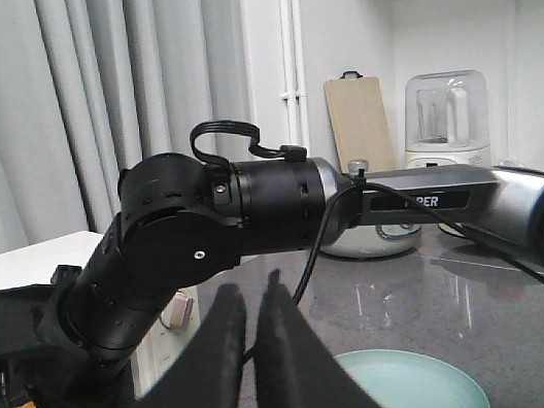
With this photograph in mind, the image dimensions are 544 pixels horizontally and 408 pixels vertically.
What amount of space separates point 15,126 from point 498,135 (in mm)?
1312

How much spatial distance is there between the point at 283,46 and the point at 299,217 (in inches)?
38.41

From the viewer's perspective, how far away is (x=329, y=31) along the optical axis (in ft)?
4.307

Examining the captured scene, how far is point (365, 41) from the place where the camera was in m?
1.471

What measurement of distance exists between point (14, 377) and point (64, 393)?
0.030 metres

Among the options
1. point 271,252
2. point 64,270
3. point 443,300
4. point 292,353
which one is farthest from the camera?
point 443,300

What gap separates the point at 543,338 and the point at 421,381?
205mm

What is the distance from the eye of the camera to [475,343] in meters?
0.695

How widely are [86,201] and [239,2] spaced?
53.8cm

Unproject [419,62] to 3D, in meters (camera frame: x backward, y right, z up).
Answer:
(-1.608, 0.466, 0.448)

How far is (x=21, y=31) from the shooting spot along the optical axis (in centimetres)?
72.1

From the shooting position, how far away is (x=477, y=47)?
150.3 cm

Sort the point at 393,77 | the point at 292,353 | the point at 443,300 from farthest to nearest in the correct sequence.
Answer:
the point at 393,77 > the point at 443,300 > the point at 292,353

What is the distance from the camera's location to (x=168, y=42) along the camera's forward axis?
0.947m

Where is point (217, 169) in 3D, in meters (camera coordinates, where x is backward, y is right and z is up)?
(-0.280, -0.030, 0.019)

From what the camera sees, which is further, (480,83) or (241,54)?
(480,83)

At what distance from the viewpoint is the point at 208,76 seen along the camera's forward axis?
3.279 feet

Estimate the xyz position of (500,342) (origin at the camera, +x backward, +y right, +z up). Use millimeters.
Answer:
(-693, 297, -180)

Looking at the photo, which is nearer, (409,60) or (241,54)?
(241,54)

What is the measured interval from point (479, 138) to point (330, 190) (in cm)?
126.5

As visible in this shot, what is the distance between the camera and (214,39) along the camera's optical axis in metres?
1.029

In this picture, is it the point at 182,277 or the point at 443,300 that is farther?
the point at 443,300

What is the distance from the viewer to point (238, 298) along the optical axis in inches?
4.06
